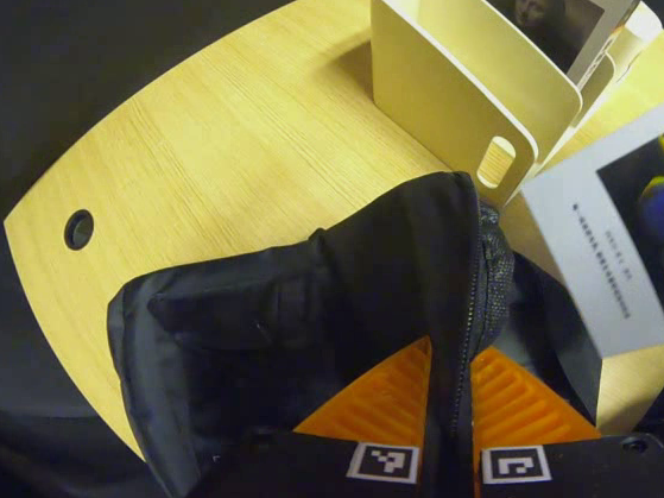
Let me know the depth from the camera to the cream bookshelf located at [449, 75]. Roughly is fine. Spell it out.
Two hundred sixty-three millimetres
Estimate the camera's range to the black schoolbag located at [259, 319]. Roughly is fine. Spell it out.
Three hundred nine millimetres
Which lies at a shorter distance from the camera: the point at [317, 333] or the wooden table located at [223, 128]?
The point at [317, 333]
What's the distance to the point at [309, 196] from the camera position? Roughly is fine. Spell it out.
Three hundred ninety-seven millimetres
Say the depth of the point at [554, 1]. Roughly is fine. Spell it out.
Two hundred twenty-six millimetres
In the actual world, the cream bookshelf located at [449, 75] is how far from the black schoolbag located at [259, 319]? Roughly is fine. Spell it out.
Two hundred seventy-three millimetres
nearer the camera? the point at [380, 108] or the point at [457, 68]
The point at [457, 68]
